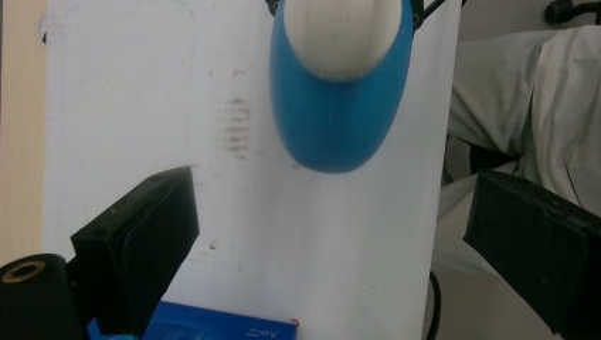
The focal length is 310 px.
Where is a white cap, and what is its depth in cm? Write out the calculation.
Position in the image: (340, 31)
Edge pixels: (288, 41), (393, 41)
Apparent span = 393 − 288 = 105 px
Real span ≈ 3.0 cm
Depth = focal length × real span / apparent span = 310 × 3.0 / 105 = 8.9 cm
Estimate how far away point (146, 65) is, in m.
0.38
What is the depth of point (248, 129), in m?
0.36
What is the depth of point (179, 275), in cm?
38.6
